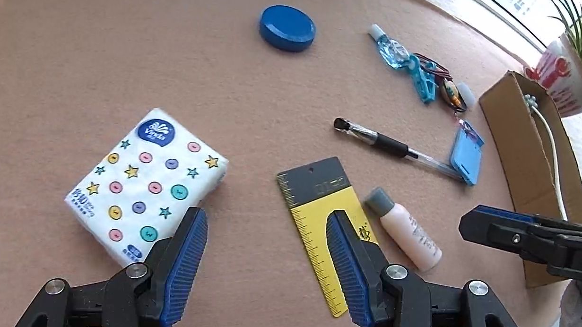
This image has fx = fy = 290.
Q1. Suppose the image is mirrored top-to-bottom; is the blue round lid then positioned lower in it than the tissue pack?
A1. yes

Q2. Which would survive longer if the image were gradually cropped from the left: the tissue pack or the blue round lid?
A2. the blue round lid

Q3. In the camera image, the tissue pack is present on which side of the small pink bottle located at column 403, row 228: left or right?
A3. left

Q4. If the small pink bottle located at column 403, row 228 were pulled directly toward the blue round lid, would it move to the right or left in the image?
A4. left

